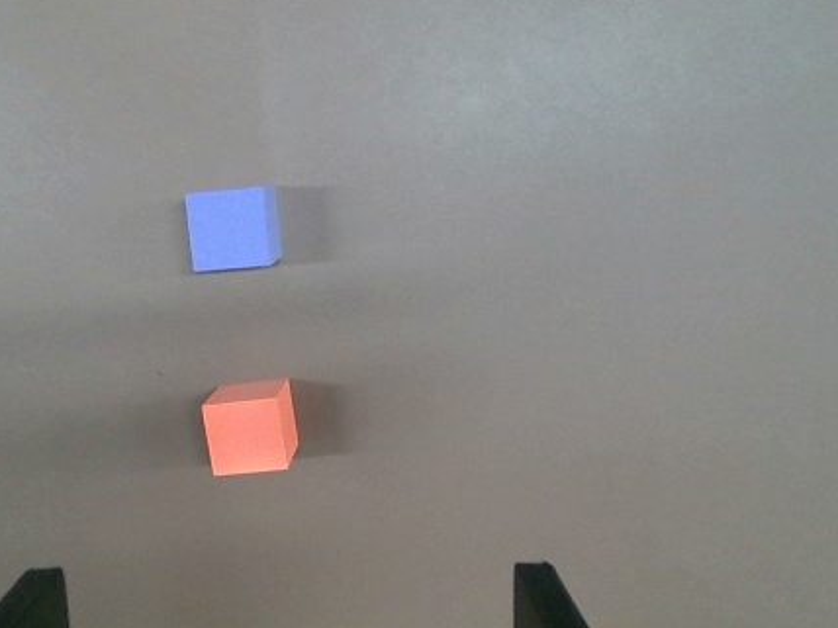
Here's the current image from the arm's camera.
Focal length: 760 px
Query: If pixels are streamed from the bottom row upward, does the orange block at pixel (251, 425) arrive before the blue block at pixel (233, 222)?
Result: yes
Query: Sorting the image centre and the blue block at pixel (233, 222) by x descending, which comes first, the object or the centre?
Result: the centre
Query: If the robot's rightward approach in the camera view was meant to end in line with the orange block at pixel (251, 425), which error did it make, overshot or stopped short?
Result: overshot
Query: Looking at this photo directly, which side of the picture is the orange block at pixel (251, 425) on, left or right?
Result: left
